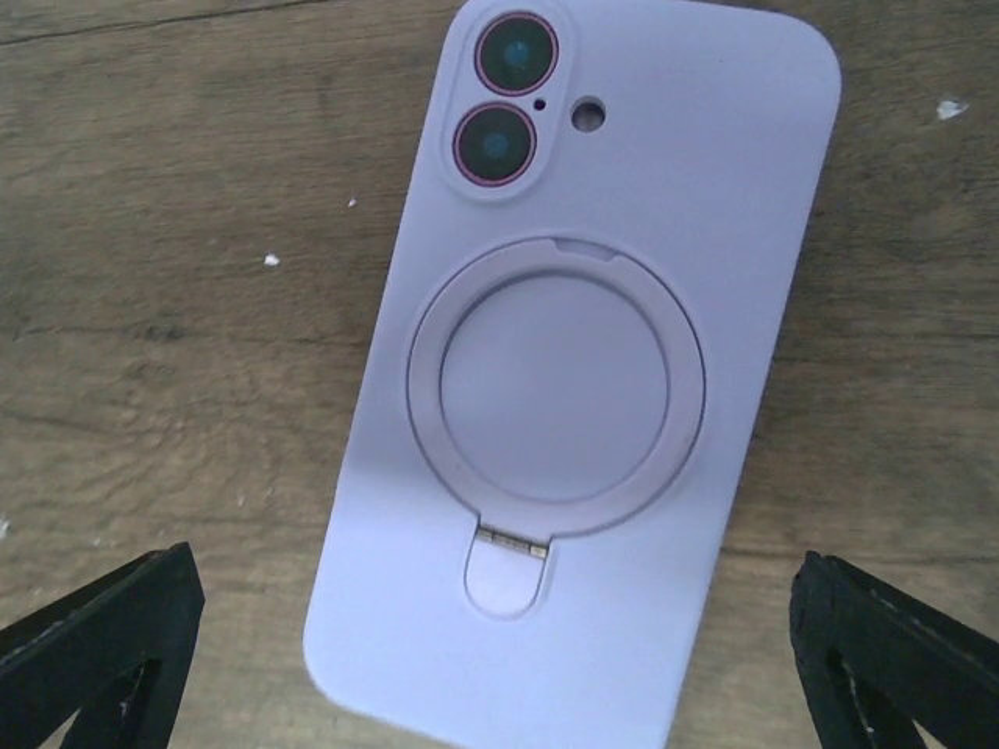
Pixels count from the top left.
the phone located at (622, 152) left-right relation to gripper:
right
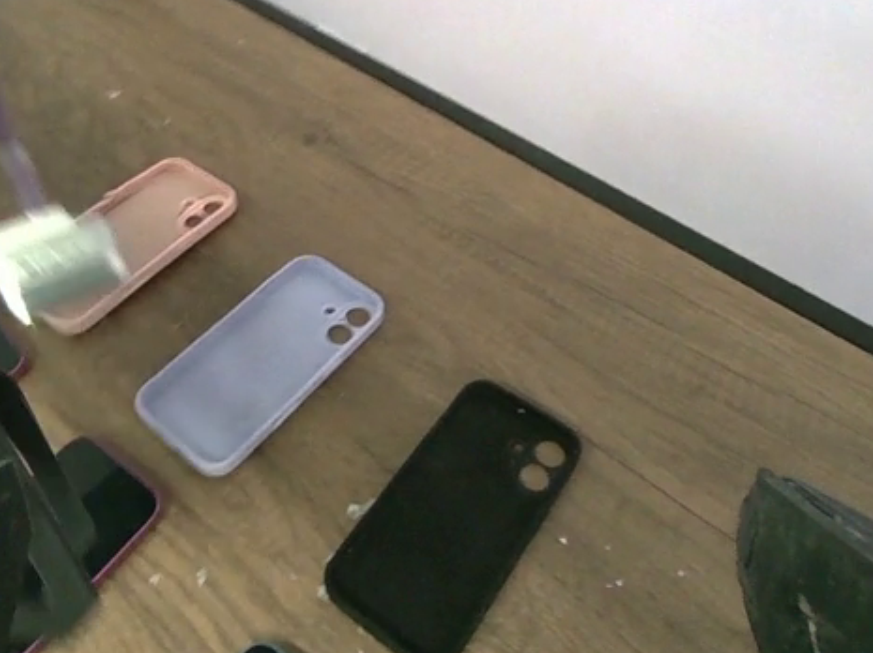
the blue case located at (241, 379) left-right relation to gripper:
left
